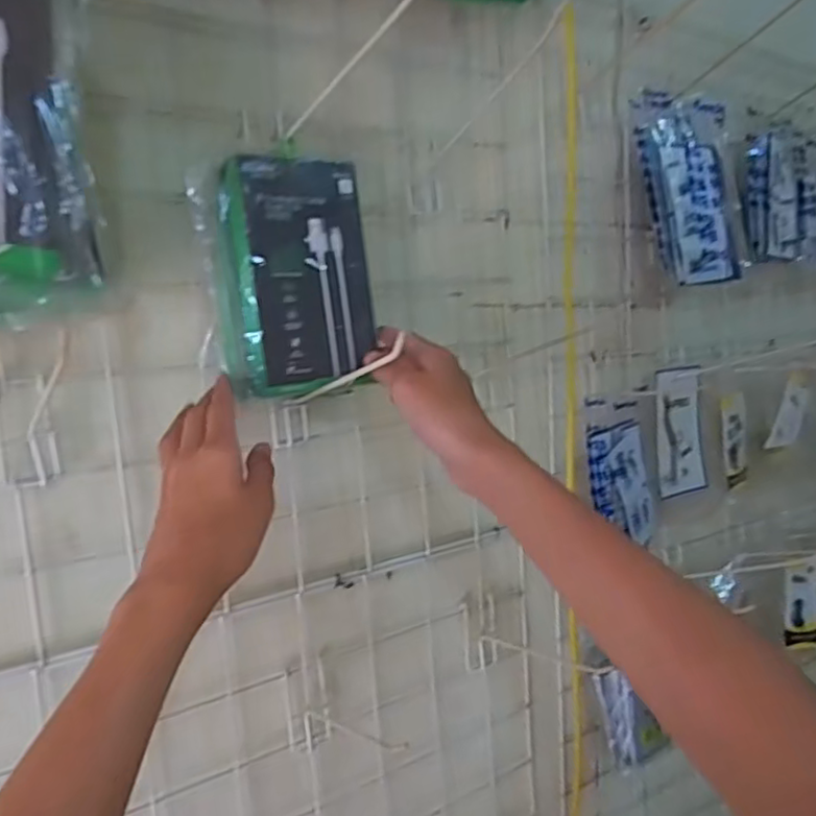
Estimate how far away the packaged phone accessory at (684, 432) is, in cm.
76.0
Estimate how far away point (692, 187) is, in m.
0.679
